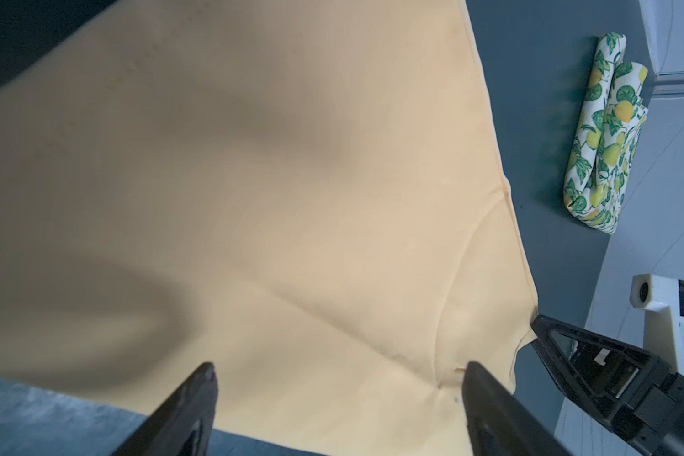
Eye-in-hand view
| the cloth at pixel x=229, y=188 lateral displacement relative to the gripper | left: 4.2 cm |
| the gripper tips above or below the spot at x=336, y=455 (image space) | above |
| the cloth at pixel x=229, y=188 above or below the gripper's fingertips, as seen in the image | above |
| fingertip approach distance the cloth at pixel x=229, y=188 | 5.3 cm |
